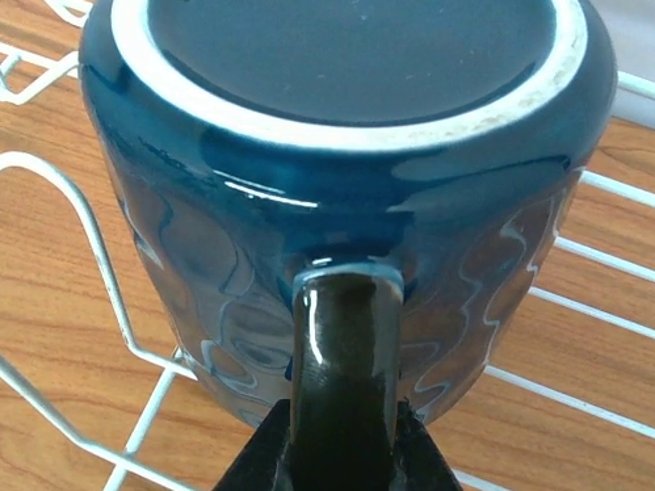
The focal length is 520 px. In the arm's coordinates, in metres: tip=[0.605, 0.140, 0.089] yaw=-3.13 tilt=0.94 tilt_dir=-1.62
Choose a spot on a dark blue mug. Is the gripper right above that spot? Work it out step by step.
Dark blue mug: at (352, 131)
Going straight down, the gripper lands at: (346, 422)
Gap right in the picture ≈ -0.003 m
Gap up in the picture ≈ 0.031 m
Picture right, in the arm's axes = (cos(yaw), sin(yaw)) = (cos(-3.13), sin(-3.13)) = (-1.000, -0.012)
Picture up, in the arm's axes = (-sin(yaw), cos(yaw)) = (0.012, -1.000)
Move = gap right · picture right + gap up · picture up = -0.003 · (-1.000, -0.012) + 0.031 · (0.012, -1.000) = (0.003, -0.031) m
Target = tip + move = (0.605, 0.140) + (0.003, -0.031) = (0.608, 0.109) m
Distance to move = √(0.003² + (-0.031)²) = 0.031 m
Lined up (within 0.02 m)? 0.031 ≥ 0.02, so no
